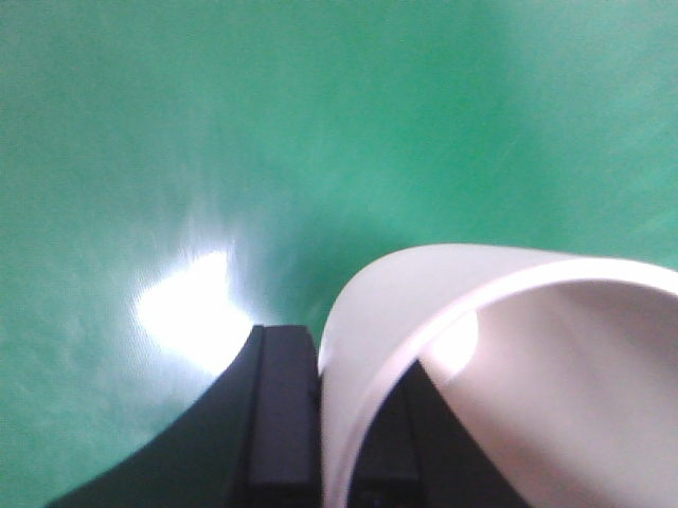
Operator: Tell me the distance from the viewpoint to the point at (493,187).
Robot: approx. 24.6 cm
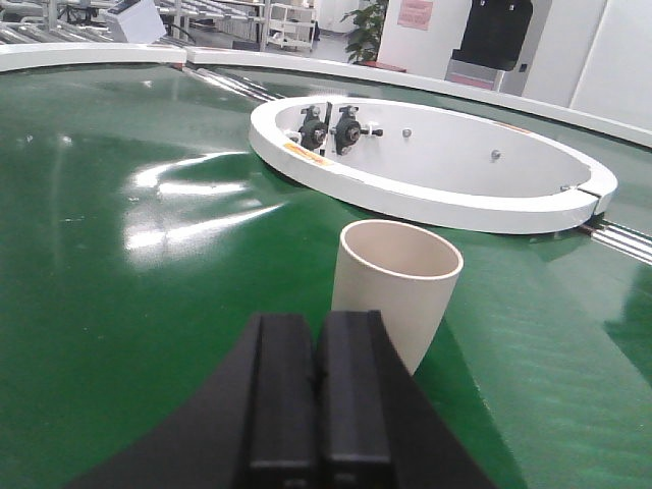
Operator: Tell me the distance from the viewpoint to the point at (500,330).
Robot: approx. 43.0 cm
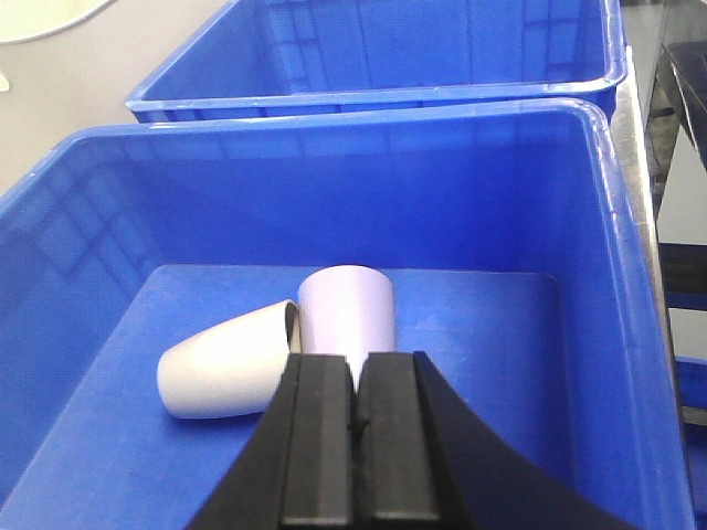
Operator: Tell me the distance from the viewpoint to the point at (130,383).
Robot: approx. 45.5 cm
